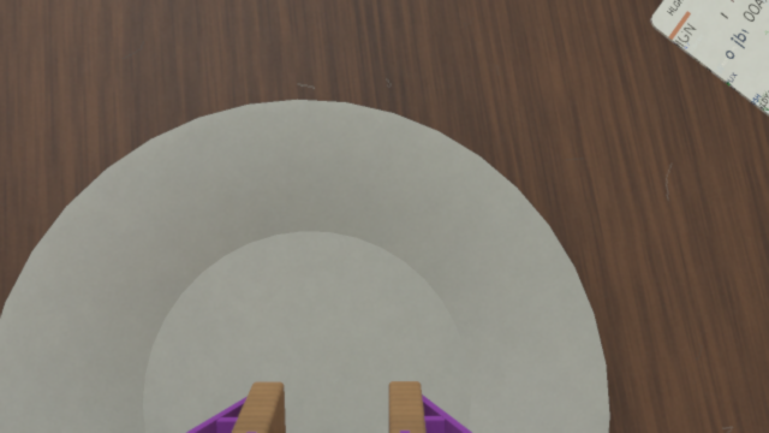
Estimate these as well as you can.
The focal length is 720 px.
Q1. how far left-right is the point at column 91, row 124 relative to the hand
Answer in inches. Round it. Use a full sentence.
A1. The left/right gap between the gripper fingers and the point at column 91, row 124 measures 3 in to the left.

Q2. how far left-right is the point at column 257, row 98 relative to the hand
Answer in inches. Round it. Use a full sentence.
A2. The left/right gap between the gripper fingers and the point at column 257, row 98 measures 1 in to the left.

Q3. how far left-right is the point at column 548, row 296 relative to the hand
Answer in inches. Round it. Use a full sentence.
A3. The left/right gap between the gripper fingers and the point at column 548, row 296 measures 2 in to the right.

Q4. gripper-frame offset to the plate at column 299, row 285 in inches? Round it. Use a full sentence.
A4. My fingers reach the plate at column 299, row 285 once I move 0 in to the left, 0 in up and 2 in forward.

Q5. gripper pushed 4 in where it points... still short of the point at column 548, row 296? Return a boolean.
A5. false

